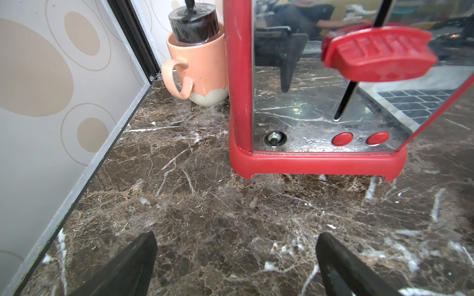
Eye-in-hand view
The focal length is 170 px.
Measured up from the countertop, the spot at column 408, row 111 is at 8.8 centimeters.
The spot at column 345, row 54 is 13.3 centimeters above the countertop.
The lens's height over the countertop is 17.6 centimeters.
